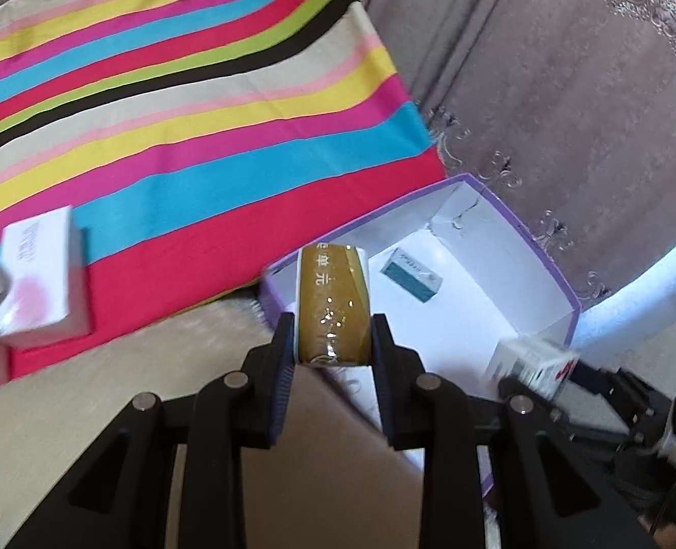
Operator: closer to camera: the point at (141, 34) or the point at (178, 181)? Use a full sentence.
Robot: When the point at (141, 34) and the point at (178, 181) are compared by distance to the camera, the closer is the point at (178, 181).
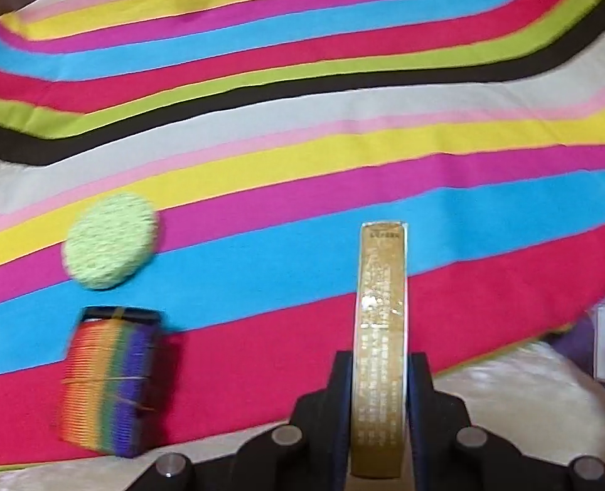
Operator: closer to camera: the point at (92, 49) or the point at (74, 221)? Use a full sentence.
Robot: When the point at (92, 49) and the point at (74, 221) are compared by distance to the camera, the closer is the point at (74, 221).
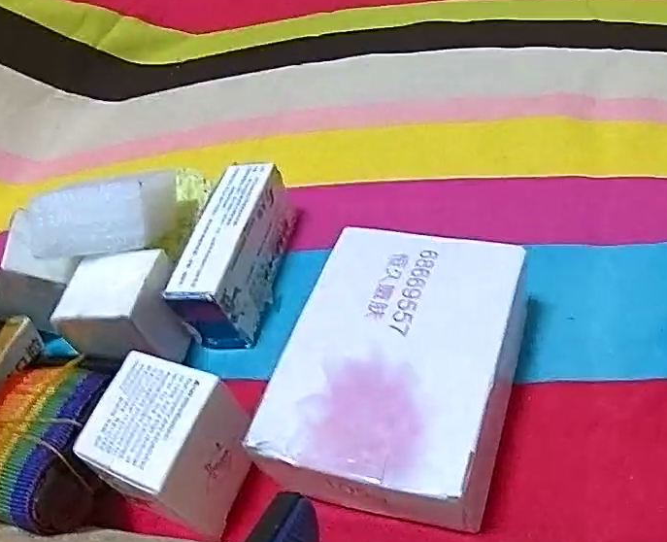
Operator: closer to camera: the point at (597, 157) or the point at (443, 324)? Use a full sentence.
Robot: When the point at (597, 157) and the point at (443, 324) are compared by distance to the camera, the closer is the point at (443, 324).
